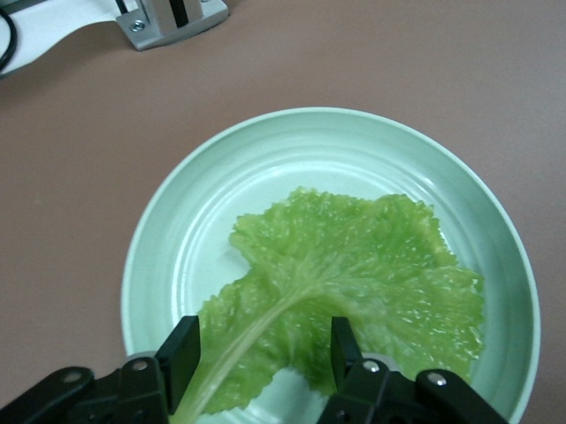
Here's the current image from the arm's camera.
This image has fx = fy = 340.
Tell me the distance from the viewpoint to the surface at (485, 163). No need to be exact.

22 centimetres.

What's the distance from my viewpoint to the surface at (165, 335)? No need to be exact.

16 centimetres.

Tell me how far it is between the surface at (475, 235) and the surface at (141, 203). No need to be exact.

20 centimetres.

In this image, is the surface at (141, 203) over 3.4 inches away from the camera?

Yes.

